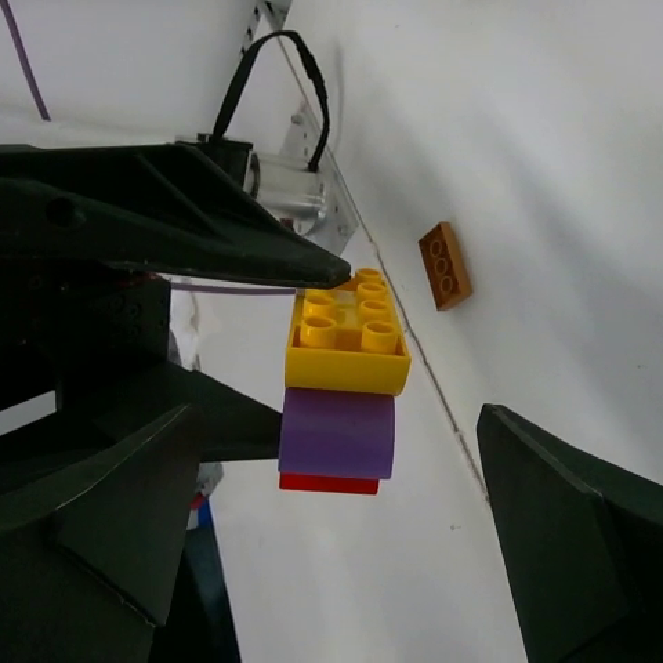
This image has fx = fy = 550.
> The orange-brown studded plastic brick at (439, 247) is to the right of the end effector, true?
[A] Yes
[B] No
[A] Yes
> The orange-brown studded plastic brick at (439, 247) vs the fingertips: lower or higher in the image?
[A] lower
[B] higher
[B] higher
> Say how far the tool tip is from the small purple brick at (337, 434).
0.5 cm
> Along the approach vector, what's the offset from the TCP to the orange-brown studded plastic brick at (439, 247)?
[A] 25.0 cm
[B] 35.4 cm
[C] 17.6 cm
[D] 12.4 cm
[A] 25.0 cm
